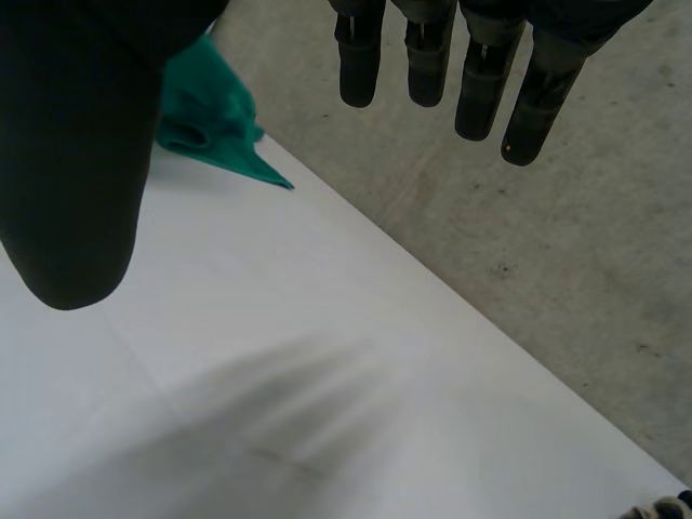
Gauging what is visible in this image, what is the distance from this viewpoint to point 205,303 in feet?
0.959

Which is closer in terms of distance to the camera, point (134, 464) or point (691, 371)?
point (134, 464)

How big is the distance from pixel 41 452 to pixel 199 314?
12.5 centimetres

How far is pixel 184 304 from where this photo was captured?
0.279 meters

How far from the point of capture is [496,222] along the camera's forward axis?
2.141 feet

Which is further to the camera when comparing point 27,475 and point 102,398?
point 102,398

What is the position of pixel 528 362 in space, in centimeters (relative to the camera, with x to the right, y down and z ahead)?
(26.0, 15.0, 59.4)

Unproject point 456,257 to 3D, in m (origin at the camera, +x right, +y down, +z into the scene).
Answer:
(0.184, 0.003, 0.686)

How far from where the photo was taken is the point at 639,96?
55.5cm

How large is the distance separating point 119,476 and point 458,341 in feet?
1.328

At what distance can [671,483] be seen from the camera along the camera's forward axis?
0.520 meters

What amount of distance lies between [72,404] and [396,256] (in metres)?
0.515

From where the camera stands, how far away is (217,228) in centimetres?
39.1

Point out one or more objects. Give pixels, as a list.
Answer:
- towel (204, 119)

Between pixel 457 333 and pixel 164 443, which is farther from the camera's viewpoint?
pixel 457 333

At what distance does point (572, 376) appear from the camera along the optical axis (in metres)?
0.608

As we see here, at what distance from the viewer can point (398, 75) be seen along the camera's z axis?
2.365 feet

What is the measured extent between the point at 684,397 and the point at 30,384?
2.274 feet
